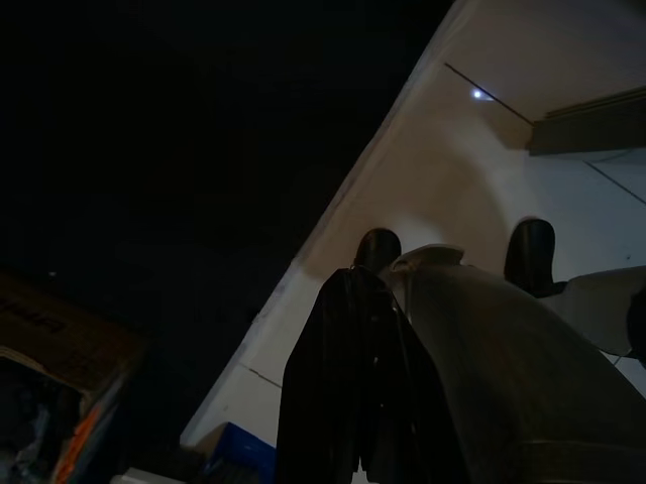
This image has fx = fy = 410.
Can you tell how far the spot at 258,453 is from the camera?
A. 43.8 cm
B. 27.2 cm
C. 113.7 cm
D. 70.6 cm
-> D
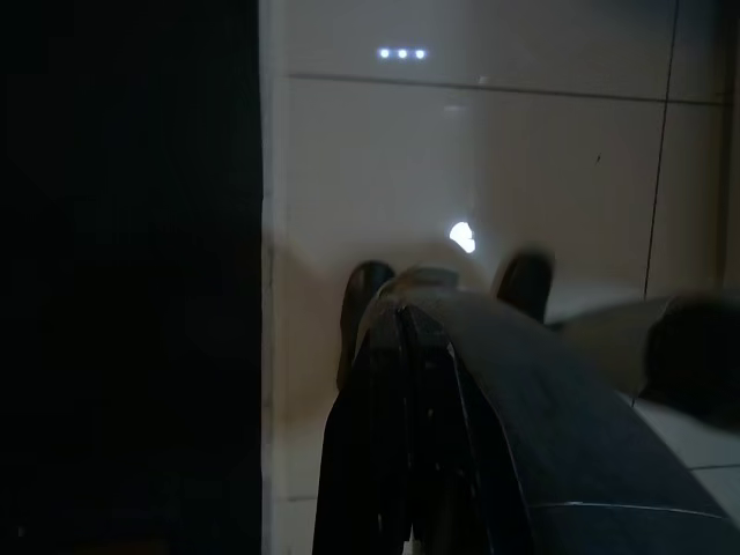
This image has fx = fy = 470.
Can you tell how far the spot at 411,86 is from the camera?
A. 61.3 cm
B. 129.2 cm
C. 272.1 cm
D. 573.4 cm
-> A
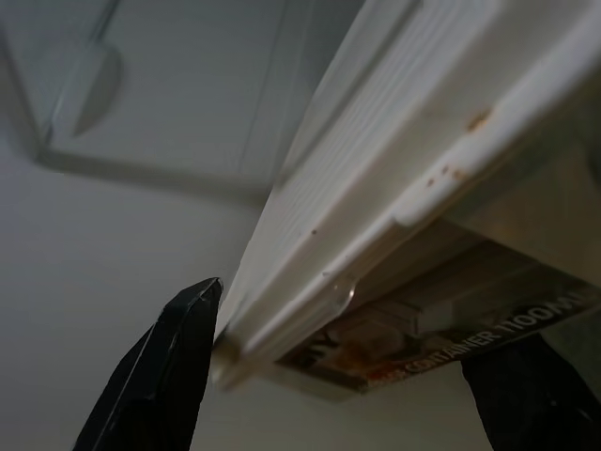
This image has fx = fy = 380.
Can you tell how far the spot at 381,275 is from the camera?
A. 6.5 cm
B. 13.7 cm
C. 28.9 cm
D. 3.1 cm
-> A
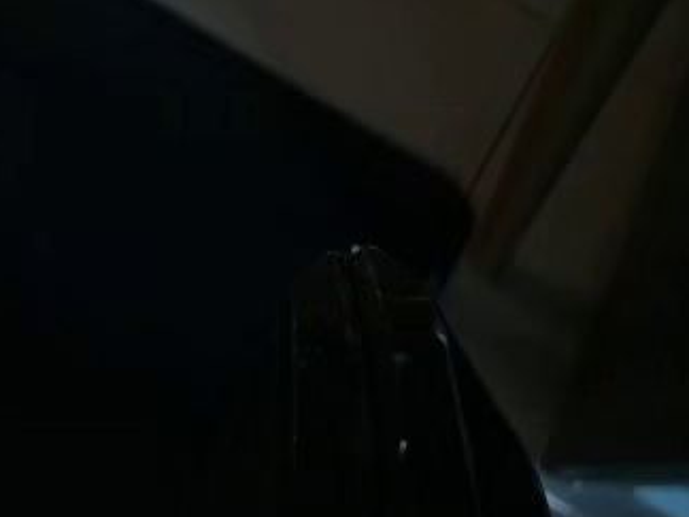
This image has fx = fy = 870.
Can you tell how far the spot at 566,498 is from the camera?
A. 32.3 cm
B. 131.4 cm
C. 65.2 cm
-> C
